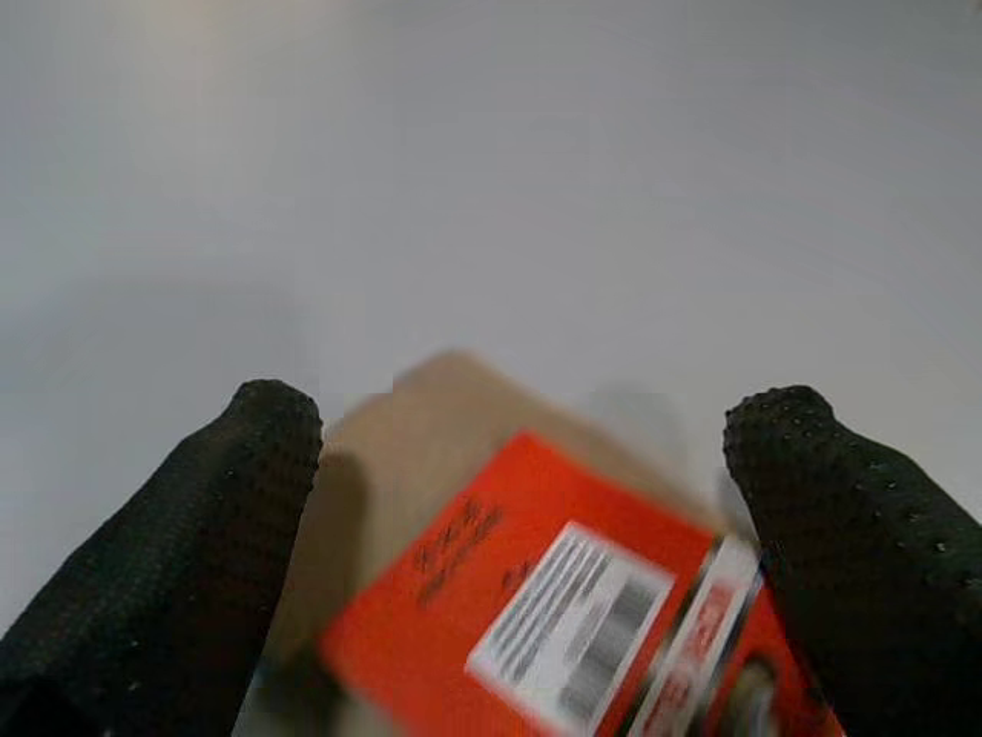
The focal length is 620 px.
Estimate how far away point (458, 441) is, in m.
0.12
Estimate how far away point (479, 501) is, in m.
0.11
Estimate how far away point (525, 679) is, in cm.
8.5
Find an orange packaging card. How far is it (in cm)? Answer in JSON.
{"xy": [557, 605], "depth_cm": 9.5}
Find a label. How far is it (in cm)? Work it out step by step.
Pixel: (557, 651)
Edges: (512, 597), (631, 661)
Apparent size = √((631 - 512)² + (661 - 597)²) = 135 px
True size ≈ 2.0 cm
Distance from the camera = focal length · true size / apparent size = 620 · 2.0 / 135 = 9.2 cm
